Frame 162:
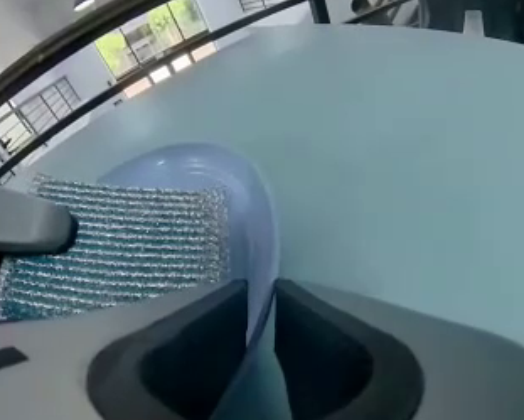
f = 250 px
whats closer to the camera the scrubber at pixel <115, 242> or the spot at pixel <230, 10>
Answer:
the scrubber at pixel <115, 242>
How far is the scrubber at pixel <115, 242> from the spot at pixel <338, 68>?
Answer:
around 34.8 cm
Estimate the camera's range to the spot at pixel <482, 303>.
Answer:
around 10.9 cm
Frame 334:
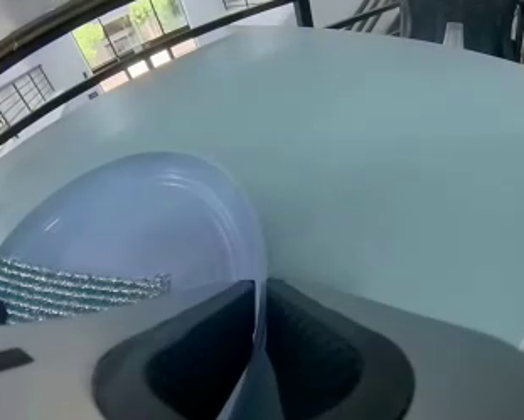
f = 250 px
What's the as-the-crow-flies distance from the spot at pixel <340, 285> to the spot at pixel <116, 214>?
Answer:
around 18.2 cm
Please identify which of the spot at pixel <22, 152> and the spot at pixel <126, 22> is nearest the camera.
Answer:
the spot at pixel <22, 152>
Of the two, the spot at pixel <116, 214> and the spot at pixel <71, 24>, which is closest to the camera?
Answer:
the spot at pixel <116, 214>
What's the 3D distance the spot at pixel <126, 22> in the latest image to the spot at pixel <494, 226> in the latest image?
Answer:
around 744.5 cm
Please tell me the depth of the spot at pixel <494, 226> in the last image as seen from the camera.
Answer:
around 13.6 cm
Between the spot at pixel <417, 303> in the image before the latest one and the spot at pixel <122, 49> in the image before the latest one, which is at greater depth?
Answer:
the spot at pixel <122, 49> in the image before the latest one
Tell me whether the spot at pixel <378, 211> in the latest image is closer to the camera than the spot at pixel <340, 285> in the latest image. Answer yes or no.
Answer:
no
